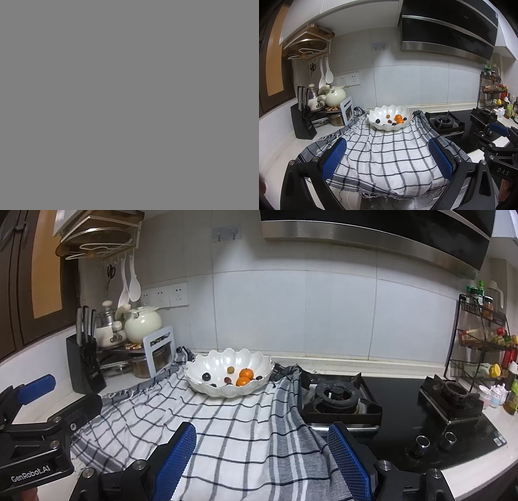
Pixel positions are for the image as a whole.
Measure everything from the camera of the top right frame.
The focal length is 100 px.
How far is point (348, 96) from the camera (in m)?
0.733
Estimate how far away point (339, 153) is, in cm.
9.3
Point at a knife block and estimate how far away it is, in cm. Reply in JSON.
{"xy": [303, 122], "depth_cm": 42.1}
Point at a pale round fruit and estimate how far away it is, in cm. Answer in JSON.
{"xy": [388, 116], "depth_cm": 68.0}
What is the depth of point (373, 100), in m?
0.749
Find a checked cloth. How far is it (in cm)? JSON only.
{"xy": [387, 150], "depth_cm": 41.2}
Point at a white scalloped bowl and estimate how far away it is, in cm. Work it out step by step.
Location: (404, 113)
Edge pixels: (368, 118), (411, 116)
Span in pixels = sqrt((411 - 368)^2 + (118 - 116)^2) = 43 px
True span: about 27.1 cm
Depth = focal length * true span / span in pixels = 100 * 27.1 / 43 = 63.0 cm
